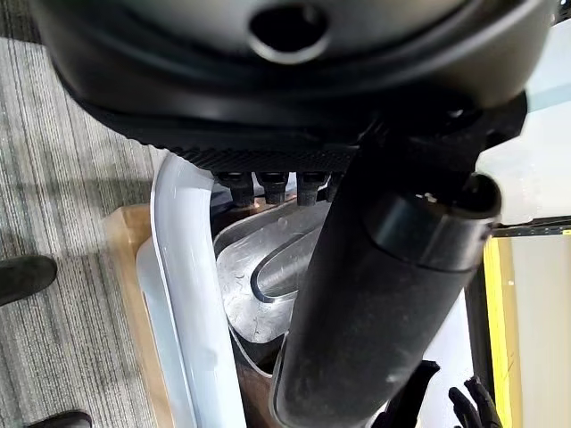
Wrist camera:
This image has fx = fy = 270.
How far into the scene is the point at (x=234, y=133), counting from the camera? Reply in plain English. Roughly 6.5 centimetres.
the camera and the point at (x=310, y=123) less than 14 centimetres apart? Yes
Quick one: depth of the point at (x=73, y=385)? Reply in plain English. The camera is 47.7 centimetres from the point at (x=73, y=385).
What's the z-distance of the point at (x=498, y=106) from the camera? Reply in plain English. Estimated at 5.6 centimetres.
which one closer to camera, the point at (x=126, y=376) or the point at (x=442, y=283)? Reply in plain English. Pretty sure it's the point at (x=442, y=283).
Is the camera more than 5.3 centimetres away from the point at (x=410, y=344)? Yes
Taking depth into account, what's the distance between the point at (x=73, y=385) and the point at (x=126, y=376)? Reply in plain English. Approximately 8.2 centimetres.
